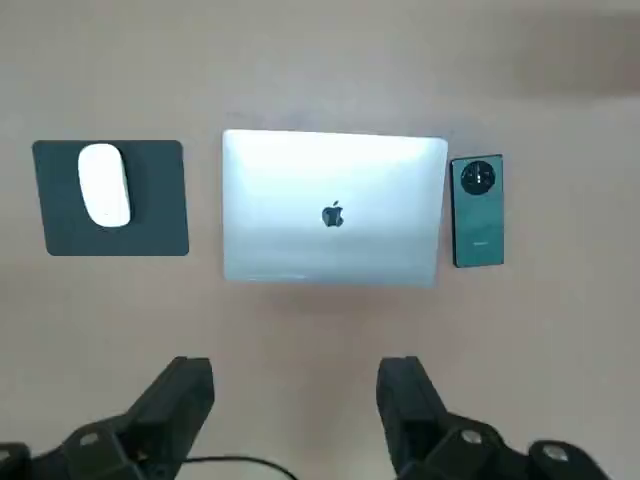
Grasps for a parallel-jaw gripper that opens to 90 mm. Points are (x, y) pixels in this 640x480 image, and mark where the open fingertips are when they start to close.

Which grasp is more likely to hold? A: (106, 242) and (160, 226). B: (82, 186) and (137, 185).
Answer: B

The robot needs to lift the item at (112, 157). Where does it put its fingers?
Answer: [[82, 200], [141, 190]]

